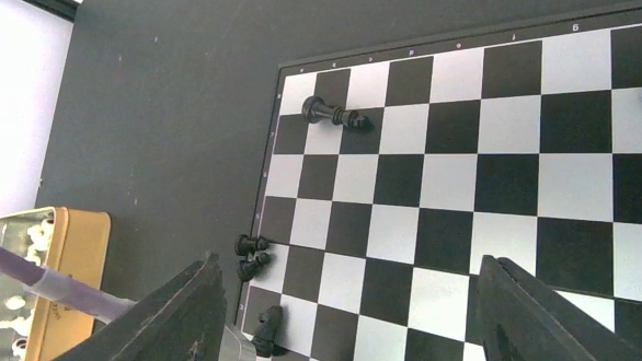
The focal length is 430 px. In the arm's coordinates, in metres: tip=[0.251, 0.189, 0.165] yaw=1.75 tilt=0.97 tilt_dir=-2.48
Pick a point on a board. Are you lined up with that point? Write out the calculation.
Board: at (514, 144)
Spot straight below the gripper: (516, 290)
Error right in the picture ≈ 0.009 m
Error up in the picture ≈ 0.072 m
Picture right, in the arm's axes = (cos(yaw), sin(yaw)) = (cos(1.75), sin(1.75)) = (-0.178, 0.984)
Picture up, in the arm's axes = (-sin(yaw), cos(yaw)) = (-0.984, -0.178)
Move = error right * picture right + error up * picture up = 0.009 * (-0.178, 0.984) + 0.072 * (-0.984, -0.178) = (-0.072, -0.004) m
Target = tip + move = (0.251, 0.189) + (-0.072, -0.004) = (0.179, 0.185) m
Distance to move = sqrt((-0.072)^2 + (-0.004)^2) = 0.072 m
Lined up (within 0.02 m)? 0.072 >= 0.02, so no
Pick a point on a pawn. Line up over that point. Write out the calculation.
Pawn: at (249, 269)
Spot straight below the gripper: (516, 290)
Error right in the picture ≈ -0.175 m
Error up in the picture ≈ 0.014 m
Picture right, in the arm's axes = (cos(yaw), sin(yaw)) = (cos(1.75), sin(1.75)) = (-0.178, 0.984)
Picture up, in the arm's axes = (-sin(yaw), cos(yaw)) = (-0.984, -0.178)
Move = error right * picture right + error up * picture up = -0.175 * (-0.178, 0.984) + 0.014 * (-0.984, -0.178) = (0.017, -0.175) m
Target = tip + move = (0.251, 0.189) + (0.017, -0.175) = (0.268, 0.014) m
Distance to move = sqrt(0.017^2 + (-0.175)^2) = 0.176 m
Lined up already (within 0.02 m)? 0.176 >= 0.02, so no
